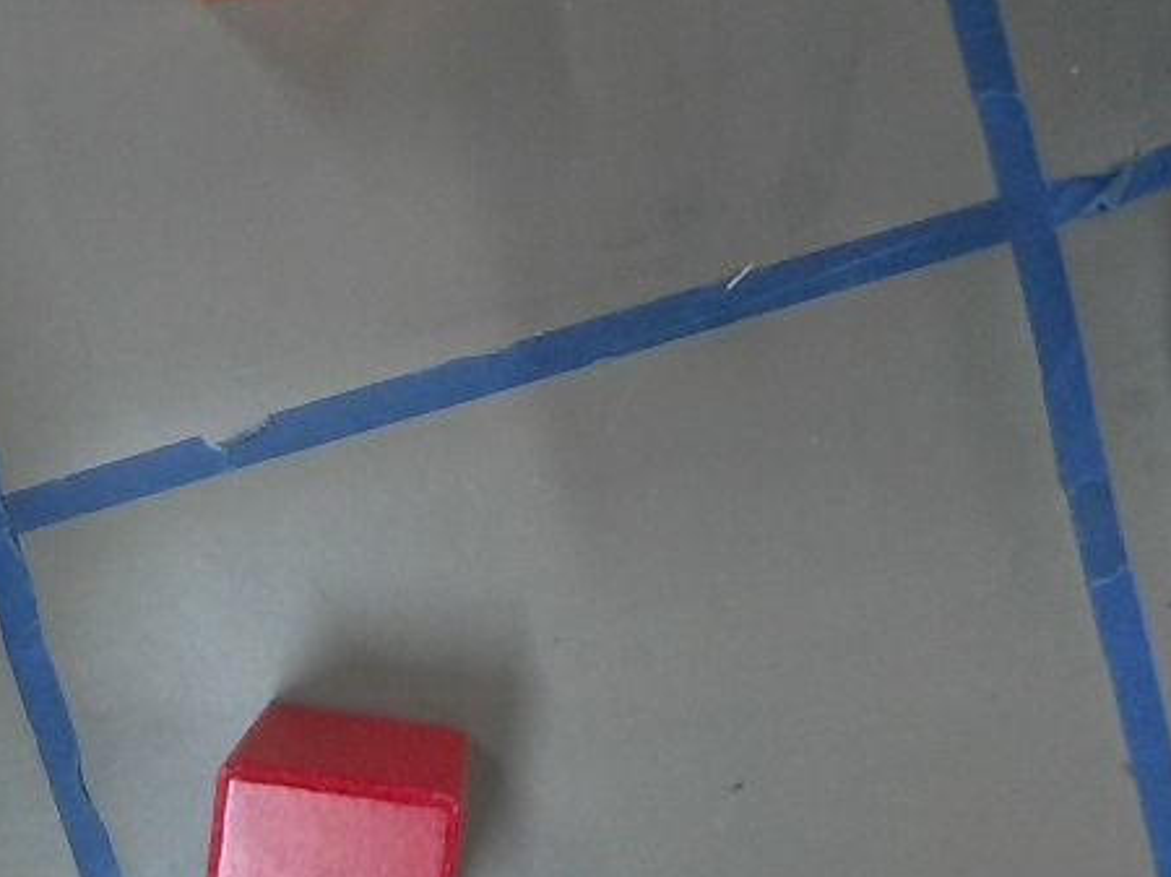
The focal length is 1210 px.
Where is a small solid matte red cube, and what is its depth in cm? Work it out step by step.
Location: (339, 805)
Edges: (211, 844), (454, 876)
Size in pixels = √((454 − 211)² + (876 − 844)²) = 245 px
Physical size ≈ 4.9 cm
Depth = focal length × physical size ÷ size in pixels = 1210 × 4.9 ÷ 245 = 24.2 cm
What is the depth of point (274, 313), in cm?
27.5
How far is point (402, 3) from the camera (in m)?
0.265
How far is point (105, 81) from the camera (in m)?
0.271
